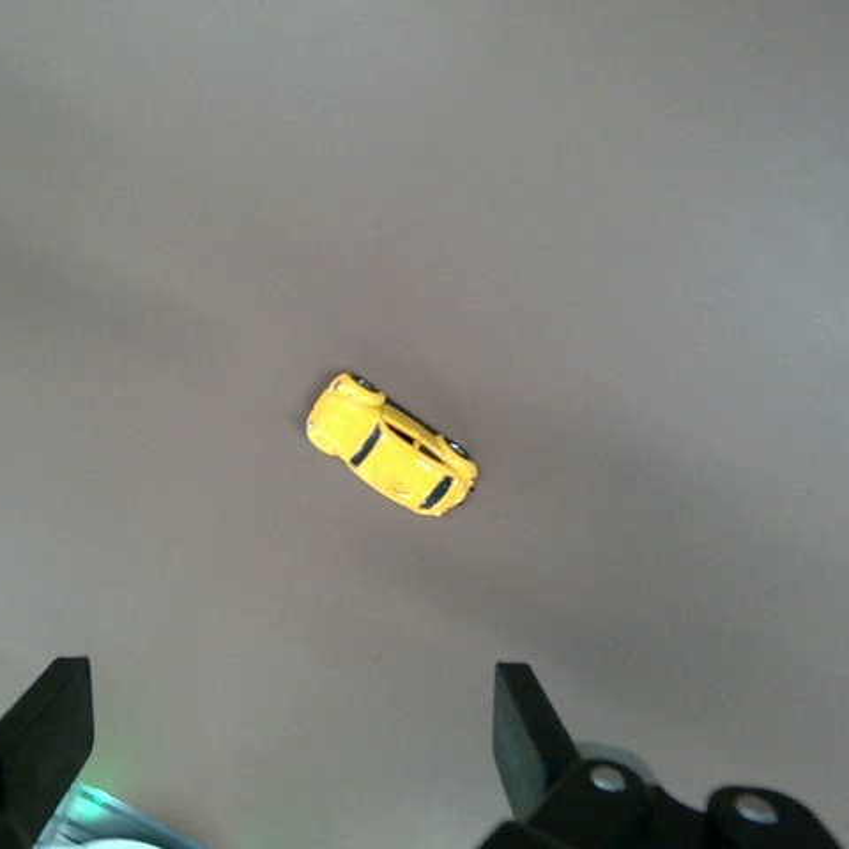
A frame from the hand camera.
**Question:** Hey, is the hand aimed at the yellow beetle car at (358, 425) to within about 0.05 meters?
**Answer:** yes

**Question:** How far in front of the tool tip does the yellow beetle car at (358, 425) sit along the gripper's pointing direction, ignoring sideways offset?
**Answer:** 23.5 centimeters from the fingertips.

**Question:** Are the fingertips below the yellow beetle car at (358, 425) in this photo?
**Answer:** Yes.

